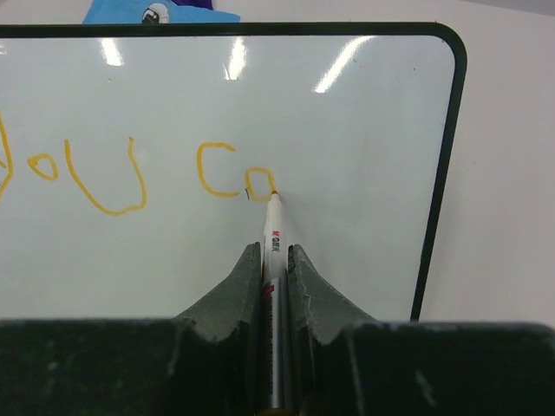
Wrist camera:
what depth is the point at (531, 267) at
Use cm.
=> 31.9
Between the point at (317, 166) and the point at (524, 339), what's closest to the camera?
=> point at (524, 339)
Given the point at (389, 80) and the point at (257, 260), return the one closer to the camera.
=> point at (257, 260)
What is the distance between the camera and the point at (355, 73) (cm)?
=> 18.1
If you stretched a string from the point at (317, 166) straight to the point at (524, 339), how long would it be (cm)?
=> 16.8
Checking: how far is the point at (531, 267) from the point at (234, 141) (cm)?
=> 28.4
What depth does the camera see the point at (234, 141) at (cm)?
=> 19.4
